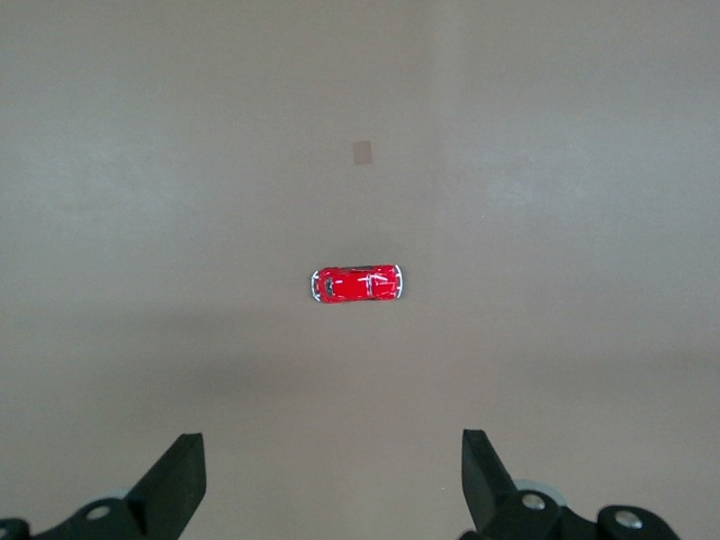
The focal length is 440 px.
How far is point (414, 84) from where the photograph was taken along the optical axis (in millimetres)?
558

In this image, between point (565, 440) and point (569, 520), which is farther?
point (565, 440)

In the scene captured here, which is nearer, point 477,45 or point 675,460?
point 477,45

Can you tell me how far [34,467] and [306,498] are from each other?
0.383m

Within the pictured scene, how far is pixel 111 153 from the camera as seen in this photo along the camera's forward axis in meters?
0.566

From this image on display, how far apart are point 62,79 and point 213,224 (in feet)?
0.875

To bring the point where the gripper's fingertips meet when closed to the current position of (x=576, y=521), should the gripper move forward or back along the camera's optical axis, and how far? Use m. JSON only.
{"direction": "back", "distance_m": 0.060}

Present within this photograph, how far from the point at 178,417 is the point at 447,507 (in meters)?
0.395

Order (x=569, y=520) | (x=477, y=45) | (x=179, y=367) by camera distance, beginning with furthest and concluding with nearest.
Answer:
(x=179, y=367)
(x=477, y=45)
(x=569, y=520)

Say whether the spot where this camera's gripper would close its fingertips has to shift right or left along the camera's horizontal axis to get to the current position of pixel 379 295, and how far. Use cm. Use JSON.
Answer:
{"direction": "right", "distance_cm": 3.1}

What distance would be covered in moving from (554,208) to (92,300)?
0.628 metres

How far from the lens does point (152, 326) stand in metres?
0.587

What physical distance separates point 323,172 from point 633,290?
0.443 m

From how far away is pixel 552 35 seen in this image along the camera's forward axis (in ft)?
1.809

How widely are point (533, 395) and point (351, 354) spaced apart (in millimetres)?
255

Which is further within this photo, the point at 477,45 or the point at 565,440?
the point at 565,440

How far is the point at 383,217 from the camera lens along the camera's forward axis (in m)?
0.574

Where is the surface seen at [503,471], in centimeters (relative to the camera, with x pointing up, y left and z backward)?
(-5.4, -3.9, -12.0)

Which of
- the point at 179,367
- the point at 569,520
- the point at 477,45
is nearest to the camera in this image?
the point at 569,520

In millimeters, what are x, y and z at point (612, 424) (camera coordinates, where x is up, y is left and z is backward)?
(-207, -344, -596)

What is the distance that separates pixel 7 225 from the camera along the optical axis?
0.575 metres

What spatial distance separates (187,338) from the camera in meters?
0.588

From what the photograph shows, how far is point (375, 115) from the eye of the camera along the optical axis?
1.841 ft

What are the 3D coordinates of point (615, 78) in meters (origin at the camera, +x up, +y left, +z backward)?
(0.253, -0.325, -0.555)

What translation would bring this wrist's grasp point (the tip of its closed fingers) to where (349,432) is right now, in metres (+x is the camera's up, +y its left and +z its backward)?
(-0.155, 0.009, -0.435)

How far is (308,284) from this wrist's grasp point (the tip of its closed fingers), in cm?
42.5

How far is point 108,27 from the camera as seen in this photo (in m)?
0.552
